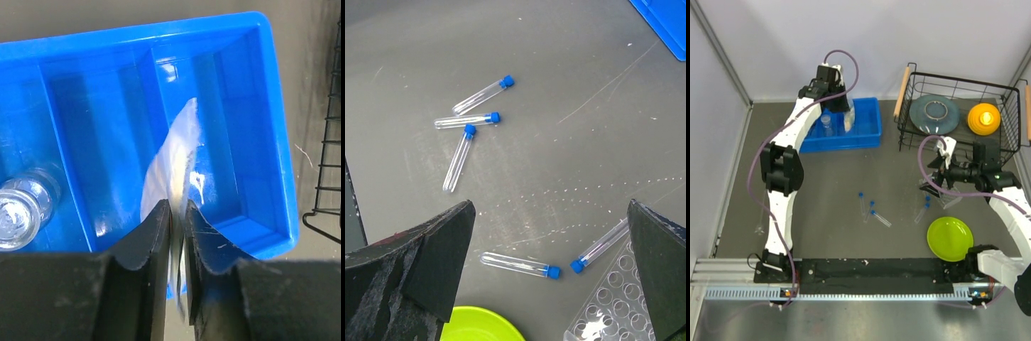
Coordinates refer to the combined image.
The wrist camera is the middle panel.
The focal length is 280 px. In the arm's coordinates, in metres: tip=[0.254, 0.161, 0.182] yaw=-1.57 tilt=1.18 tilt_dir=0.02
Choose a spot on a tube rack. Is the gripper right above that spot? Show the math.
Tube rack: pixel (614, 305)
Going straight down, the gripper lands at: (556, 237)
Offset right in the picture ≈ 0.061 m
Offset up in the picture ≈ -0.070 m
Picture right, in the arm's axes = (cos(yaw), sin(yaw)) = (cos(-1.57), sin(-1.57)) = (0.001, -1.000)
Picture up, in the arm's axes = (-sin(yaw), cos(yaw)) = (1.000, 0.001)
Move = offset right × picture right + offset up × picture up = 0.061 × (0.001, -1.000) + (-0.070) × (1.000, 0.001) = (-0.070, -0.061) m
Goal = tip + move = (0.254, 0.161) + (-0.070, -0.061) = (0.184, 0.100) m
Length of the move = √((-0.070)² + (-0.061)²) = 0.093 m
Lined up (within 0.02 m)? 0.093 ≥ 0.02, so no
